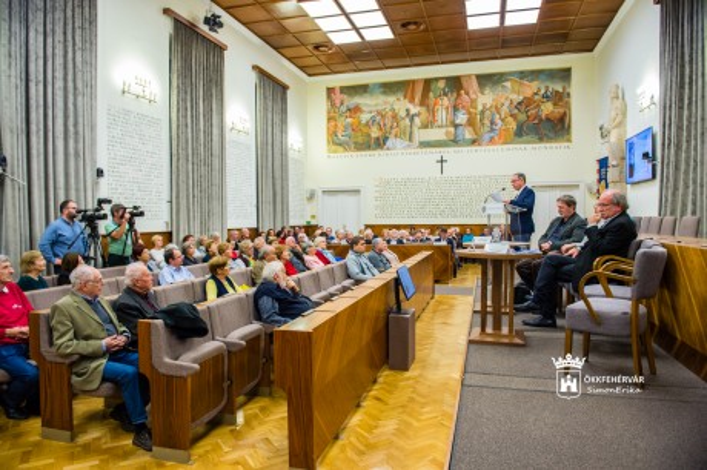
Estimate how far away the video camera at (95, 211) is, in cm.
528.9
